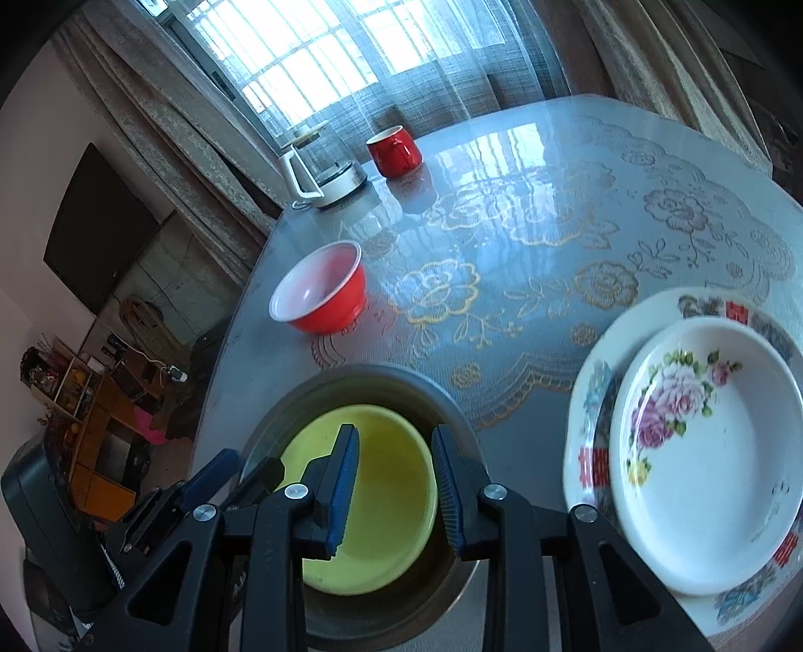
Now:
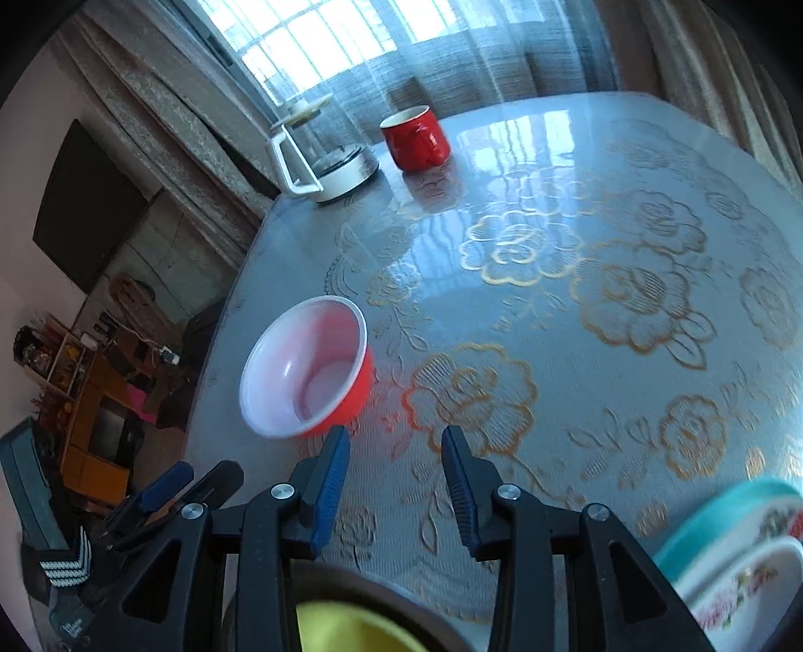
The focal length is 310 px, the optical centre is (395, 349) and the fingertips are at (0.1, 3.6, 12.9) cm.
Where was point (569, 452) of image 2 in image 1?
[507, 304]
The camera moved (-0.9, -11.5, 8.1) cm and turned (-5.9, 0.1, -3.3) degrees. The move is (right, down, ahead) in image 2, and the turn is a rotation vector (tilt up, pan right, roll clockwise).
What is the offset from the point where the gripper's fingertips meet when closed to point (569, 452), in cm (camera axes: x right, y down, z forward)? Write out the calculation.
In image 1: (507, 304)
Lens distortion: too large to triangulate
Depth ≈ 15.4 cm
Right of the camera ≈ 10.3 cm
Down from the camera ≈ 6.1 cm
Offset = (right, down, depth) − fingertips = (10.3, 6.1, 15.4) − (0.1, 3.6, 12.9) = (10.2, 2.5, 2.5) cm
Would the fingertips close on that exact spot? no
